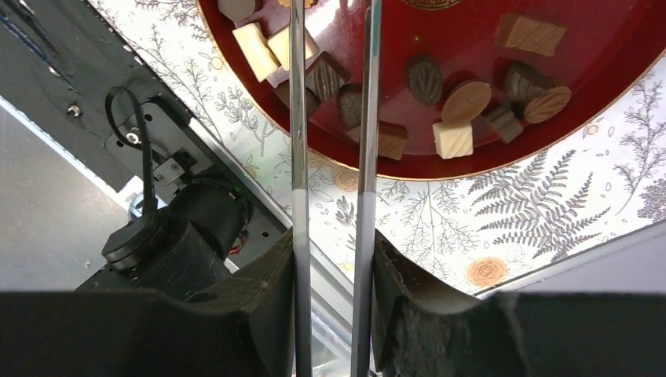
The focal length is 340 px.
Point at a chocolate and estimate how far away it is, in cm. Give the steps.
Location: (528, 34)
Edge pixels: (500, 27), (559, 42)
Span in the image = √((559 − 500)² + (42 − 27)²) = 61 px
True span ≈ 3.7 cm
Depth = focal length × true span ÷ span in the image = 340 × 3.7 ÷ 61 = 20.6 cm
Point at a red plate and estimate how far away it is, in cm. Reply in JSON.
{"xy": [613, 42], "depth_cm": 22.4}
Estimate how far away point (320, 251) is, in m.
0.343
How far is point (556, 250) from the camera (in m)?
0.322
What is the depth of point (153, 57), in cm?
25.4
